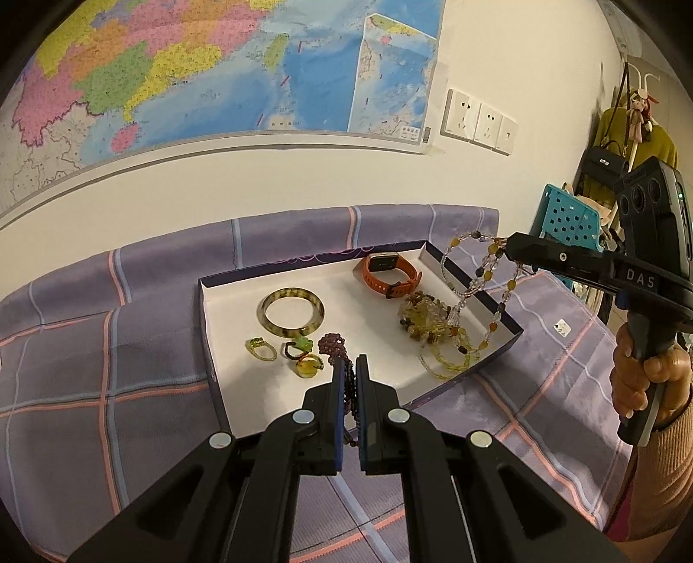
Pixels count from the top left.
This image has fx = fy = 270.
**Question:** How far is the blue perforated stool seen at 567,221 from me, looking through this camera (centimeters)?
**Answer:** 62.0 cm

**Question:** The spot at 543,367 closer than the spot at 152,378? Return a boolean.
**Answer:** false

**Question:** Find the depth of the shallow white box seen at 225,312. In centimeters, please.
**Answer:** 24.7 cm

